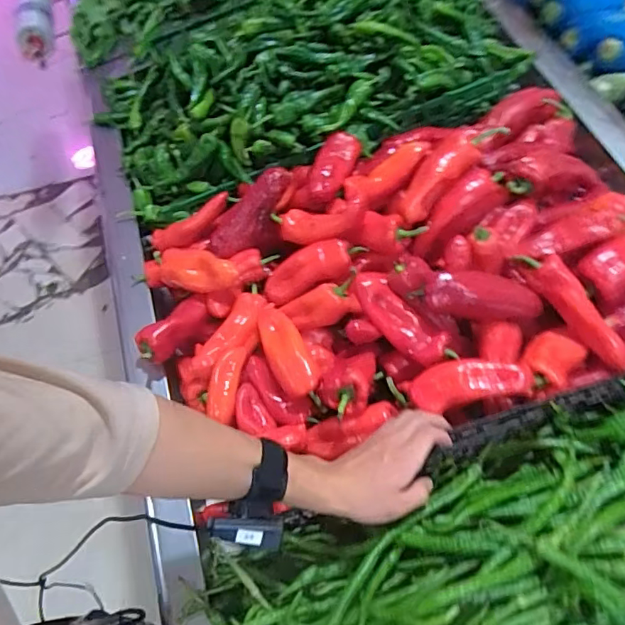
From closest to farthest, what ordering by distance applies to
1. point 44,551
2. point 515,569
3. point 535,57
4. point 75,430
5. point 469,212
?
point 75,430 → point 515,569 → point 469,212 → point 44,551 → point 535,57

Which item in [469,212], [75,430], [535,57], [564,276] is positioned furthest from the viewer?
[535,57]

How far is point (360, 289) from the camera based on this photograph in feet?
2.20

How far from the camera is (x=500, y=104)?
2.634ft

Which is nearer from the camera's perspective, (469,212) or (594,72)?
(469,212)

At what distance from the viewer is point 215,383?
0.69 meters

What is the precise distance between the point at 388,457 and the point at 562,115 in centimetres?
59.4

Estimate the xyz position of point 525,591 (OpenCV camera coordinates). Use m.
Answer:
(0.196, 0.256, 0.480)

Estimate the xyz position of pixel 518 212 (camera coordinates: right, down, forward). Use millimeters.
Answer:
(275, -133, 698)

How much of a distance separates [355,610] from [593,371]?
14.81 inches

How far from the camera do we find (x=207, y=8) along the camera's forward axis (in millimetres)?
1023

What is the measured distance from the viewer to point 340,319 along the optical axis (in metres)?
0.71

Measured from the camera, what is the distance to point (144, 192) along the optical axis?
2.922 feet

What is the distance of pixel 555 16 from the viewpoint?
85.9 centimetres

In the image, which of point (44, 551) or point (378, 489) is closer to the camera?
point (378, 489)

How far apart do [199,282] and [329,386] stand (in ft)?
0.83

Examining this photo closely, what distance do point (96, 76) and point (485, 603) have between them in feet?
3.65

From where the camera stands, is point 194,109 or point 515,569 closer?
point 515,569

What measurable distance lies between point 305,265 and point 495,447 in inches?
13.01

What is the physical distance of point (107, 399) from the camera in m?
0.40

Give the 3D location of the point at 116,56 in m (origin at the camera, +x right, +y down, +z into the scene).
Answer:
(-0.393, -0.512, 1.046)

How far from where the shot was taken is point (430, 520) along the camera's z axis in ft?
1.81

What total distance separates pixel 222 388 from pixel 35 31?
40.54 inches
